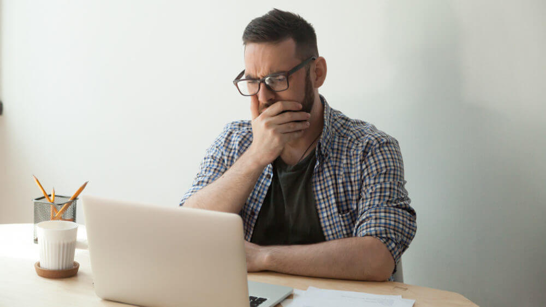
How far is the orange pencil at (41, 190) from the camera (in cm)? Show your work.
Edge pixels: (32, 175), (51, 202)
Actual size across the line of sight ≈ 10.2 cm
Apparent size = √((51 - 32)² + (202 - 175)²) = 33 px
Focal length ≈ 500 px
Depth = focal length · actual size / apparent size = 500 · 10.2 / 33 = 154.5 cm
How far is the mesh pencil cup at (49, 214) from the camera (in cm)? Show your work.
Edge pixels: (37, 197), (37, 243)
Actual size across the line of sight ≈ 14.0 cm
Apparent size = 243 - 197 = 46 px
Depth = focal length · actual size / apparent size = 500 · 14.0 / 46 = 152.2 cm
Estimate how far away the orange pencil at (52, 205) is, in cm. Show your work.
Edge pixels: (53, 188), (53, 219)
Actual size across the line of sight ≈ 9.3 cm
Apparent size = 219 - 188 = 31 px
Depth = focal length · actual size / apparent size = 500 · 9.3 / 31 = 150.0 cm
